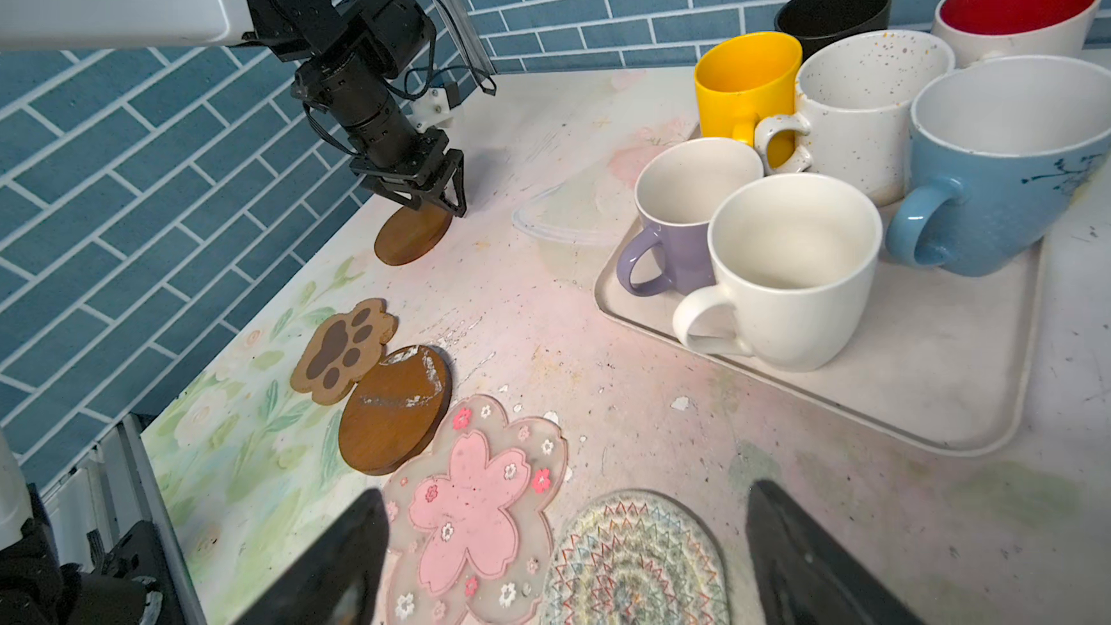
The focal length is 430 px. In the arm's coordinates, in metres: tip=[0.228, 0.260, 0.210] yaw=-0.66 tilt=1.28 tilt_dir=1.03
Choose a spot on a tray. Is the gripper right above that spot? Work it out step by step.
Tray: at (929, 375)
Where the gripper would land: below the image
Offset right in the image ≈ 0.159 m
Offset up in the image ≈ 0.105 m
Image right, in the arm's axes = (cos(yaw), sin(yaw)) = (cos(-0.66), sin(-0.66)) = (0.790, -0.613)
Image up, in the arm's axes = (-sin(yaw), cos(yaw)) = (0.613, 0.790)
Move = offset right * image right + offset up * image up = 0.159 * (0.790, -0.613) + 0.105 * (0.613, 0.790) = (0.190, -0.015) m
Goal = tip + move = (0.228, 0.260) + (0.190, -0.015) = (0.418, 0.245) m
Distance to move = sqrt(0.190^2 + (-0.015)^2) = 0.191 m
Lined up (within 0.02 m)? 0.191 >= 0.02, so no
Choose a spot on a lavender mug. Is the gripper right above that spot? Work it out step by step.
Lavender mug: at (686, 183)
Where the gripper would land: below the image
Offset right in the image ≈ 0.058 m
Offset up in the image ≈ 0.254 m
Image right, in the arm's axes = (cos(yaw), sin(yaw)) = (cos(-0.66), sin(-0.66)) = (0.790, -0.613)
Image up, in the arm's axes = (-sin(yaw), cos(yaw)) = (0.613, 0.790)
Move = offset right * image right + offset up * image up = 0.058 * (0.790, -0.613) + 0.254 * (0.613, 0.790) = (0.202, 0.165) m
Goal = tip + move = (0.228, 0.260) + (0.202, 0.165) = (0.430, 0.425) m
Distance to move = sqrt(0.202^2 + 0.165^2) = 0.261 m
Lined up (within 0.02 m)? 0.261 >= 0.02, so no
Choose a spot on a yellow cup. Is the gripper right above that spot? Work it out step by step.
Yellow cup: at (745, 71)
Where the gripper would land: below the image
Offset right in the image ≈ 0.133 m
Offset up in the image ≈ 0.345 m
Image right, in the arm's axes = (cos(yaw), sin(yaw)) = (cos(-0.66), sin(-0.66)) = (0.790, -0.613)
Image up, in the arm's axes = (-sin(yaw), cos(yaw)) = (0.613, 0.790)
Move = offset right * image right + offset up * image up = 0.133 * (0.790, -0.613) + 0.345 * (0.613, 0.790) = (0.317, 0.191) m
Goal = tip + move = (0.228, 0.260) + (0.317, 0.191) = (0.545, 0.451) m
Distance to move = sqrt(0.317^2 + 0.191^2) = 0.370 m
Lined up (within 0.02 m)? 0.370 >= 0.02, so no
